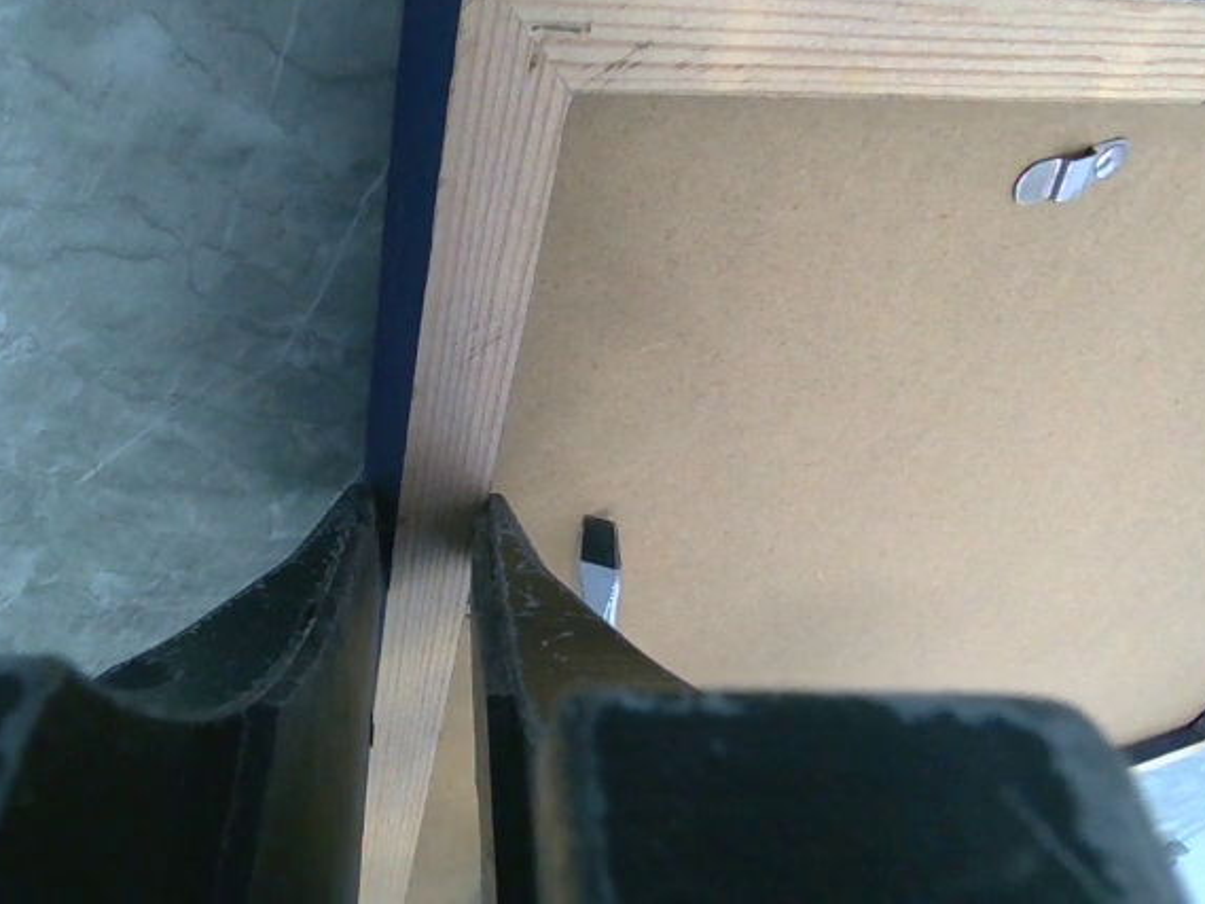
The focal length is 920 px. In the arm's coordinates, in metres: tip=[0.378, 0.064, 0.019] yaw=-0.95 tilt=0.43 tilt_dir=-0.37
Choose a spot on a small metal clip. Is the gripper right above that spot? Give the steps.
Small metal clip: pixel (1062, 174)
Where the gripper would land: (432, 508)
Offset right in the picture: about 0.112 m
Offset up in the picture: about 0.043 m
Picture right, in the arm's axes = (cos(yaw), sin(yaw)) = (cos(-0.95), sin(-0.95)) = (0.582, -0.813)
Picture up, in the arm's axes = (-sin(yaw), cos(yaw)) = (0.813, 0.582)
Move = offset right * picture right + offset up * picture up = 0.112 * (0.582, -0.813) + 0.043 * (0.813, 0.582) = (0.100, -0.066) m
Goal = tip + move = (0.378, 0.064) + (0.100, -0.066) = (0.478, -0.002) m
Length of the move = sqrt(0.100^2 + (-0.066)^2) = 0.120 m
Lined up (within 0.02 m)? 0.120 >= 0.02, so no
